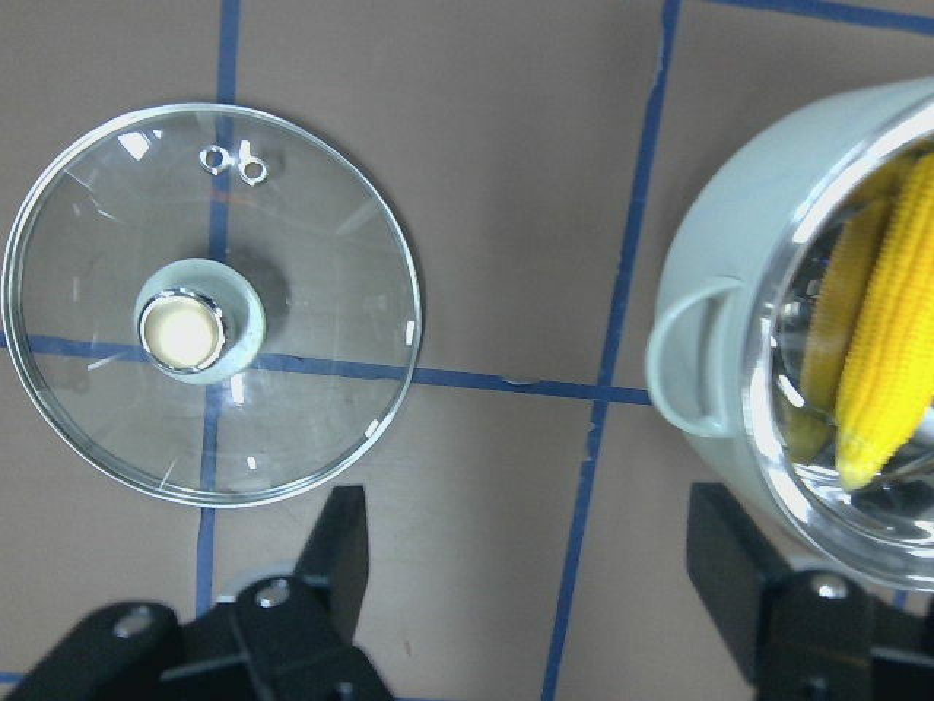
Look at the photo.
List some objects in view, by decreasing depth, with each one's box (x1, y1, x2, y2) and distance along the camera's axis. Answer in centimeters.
yellow corn cob: [785, 199, 890, 463]; 38.2 cm
glass pot lid: [3, 104, 422, 507]; 35.1 cm
yellow corn cob: [835, 155, 934, 489]; 34.5 cm
white pot: [647, 79, 934, 590]; 30.5 cm

